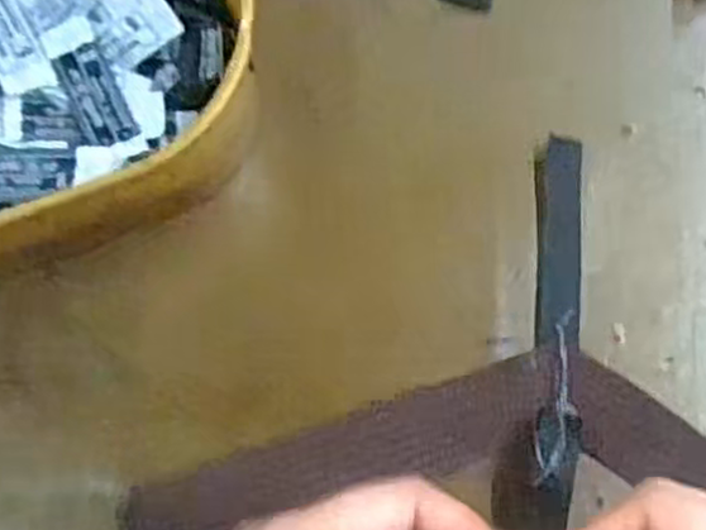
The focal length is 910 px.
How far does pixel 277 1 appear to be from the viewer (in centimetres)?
41.8

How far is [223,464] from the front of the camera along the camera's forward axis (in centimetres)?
33.9

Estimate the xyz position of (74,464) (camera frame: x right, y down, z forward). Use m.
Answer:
(-0.105, 0.077, 0.356)

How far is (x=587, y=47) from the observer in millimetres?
404

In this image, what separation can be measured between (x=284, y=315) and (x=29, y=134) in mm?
115

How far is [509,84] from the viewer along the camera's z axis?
15.77 inches

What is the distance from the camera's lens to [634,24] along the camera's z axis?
405mm

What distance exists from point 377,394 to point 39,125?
0.532ft

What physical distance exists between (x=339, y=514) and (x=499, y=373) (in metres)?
0.12

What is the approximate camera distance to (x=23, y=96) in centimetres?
37.0

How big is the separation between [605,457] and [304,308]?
13.4cm

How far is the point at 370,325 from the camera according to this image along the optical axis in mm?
368

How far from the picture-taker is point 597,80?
0.40 meters

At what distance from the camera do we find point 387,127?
404 mm

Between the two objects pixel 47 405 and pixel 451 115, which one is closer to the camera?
pixel 47 405

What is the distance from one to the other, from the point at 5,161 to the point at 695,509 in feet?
0.90

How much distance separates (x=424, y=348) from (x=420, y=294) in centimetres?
2.4

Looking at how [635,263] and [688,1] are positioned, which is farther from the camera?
[688,1]

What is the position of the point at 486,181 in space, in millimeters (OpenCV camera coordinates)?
(57, -35, 388)

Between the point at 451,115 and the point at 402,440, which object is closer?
the point at 402,440

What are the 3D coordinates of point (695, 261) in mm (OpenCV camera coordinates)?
(143, -2, 367)
